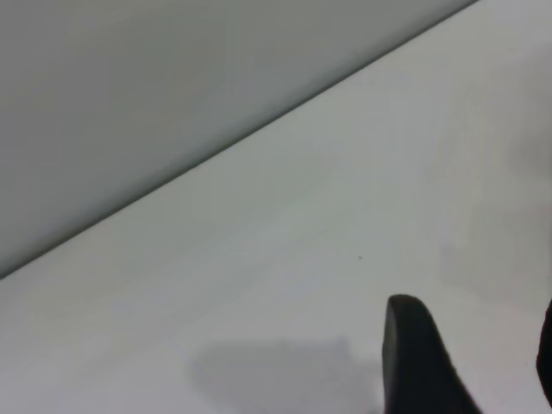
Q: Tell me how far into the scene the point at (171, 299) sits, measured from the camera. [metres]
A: The camera is 0.367 m from the point at (171, 299).
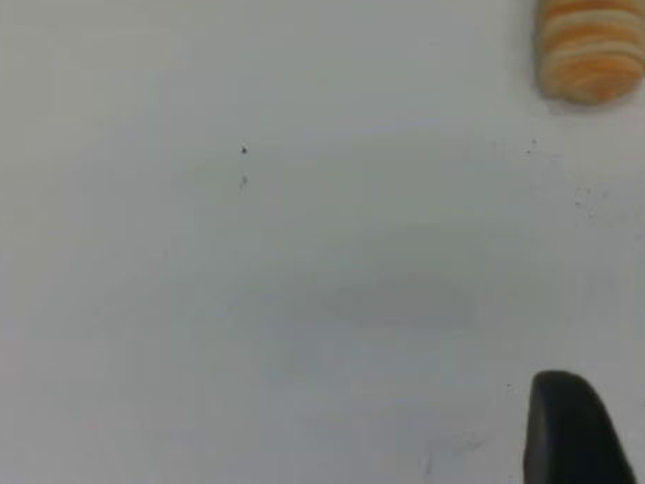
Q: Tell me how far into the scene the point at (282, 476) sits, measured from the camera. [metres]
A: The camera is 0.418 m from the point at (282, 476).
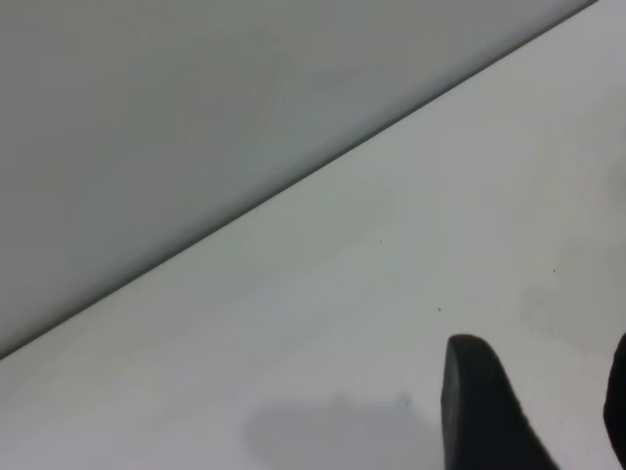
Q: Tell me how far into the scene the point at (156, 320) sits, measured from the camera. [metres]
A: The camera is 0.386 m from the point at (156, 320).
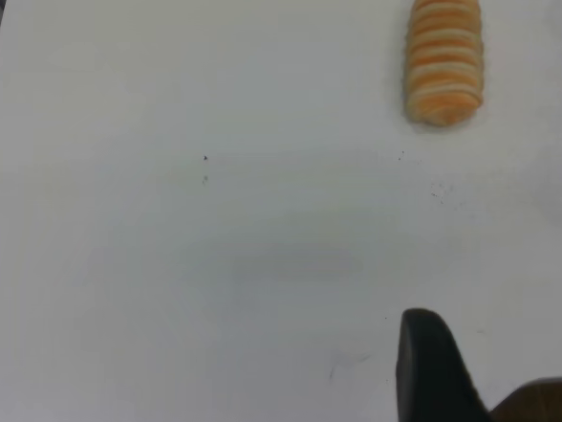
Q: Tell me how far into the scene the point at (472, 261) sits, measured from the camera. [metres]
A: The camera is 0.441 m from the point at (472, 261).
